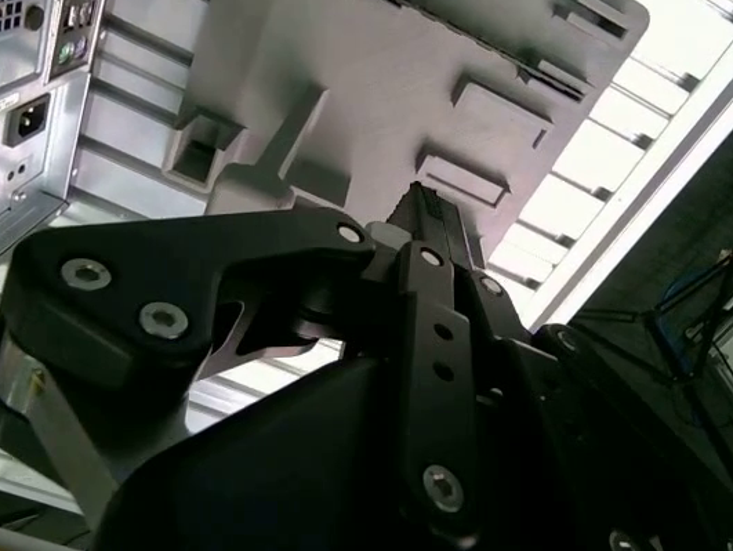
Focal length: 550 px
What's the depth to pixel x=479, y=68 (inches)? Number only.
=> 11.7
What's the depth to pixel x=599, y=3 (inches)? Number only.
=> 10.0
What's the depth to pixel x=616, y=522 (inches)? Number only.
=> 2.7
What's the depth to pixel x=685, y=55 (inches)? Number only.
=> 11.5
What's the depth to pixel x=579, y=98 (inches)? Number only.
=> 11.1
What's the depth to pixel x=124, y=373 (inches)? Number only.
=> 2.8
